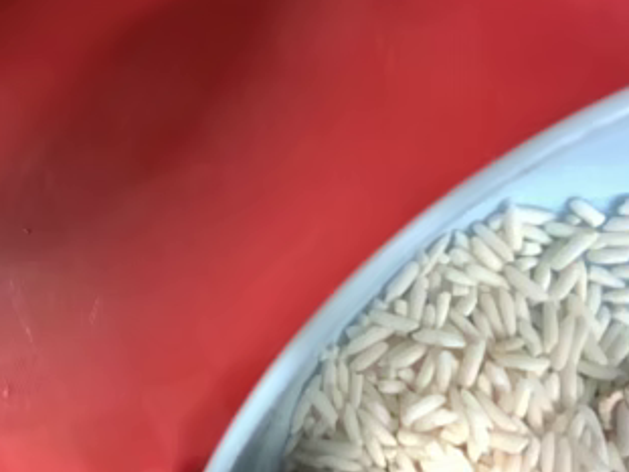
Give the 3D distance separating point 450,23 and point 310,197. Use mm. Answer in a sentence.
As the crow flies, point 450,23 to point 310,197 is 30 mm.

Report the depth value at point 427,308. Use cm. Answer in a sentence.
From where the picture was taken, point 427,308 is about 9.6 cm away.

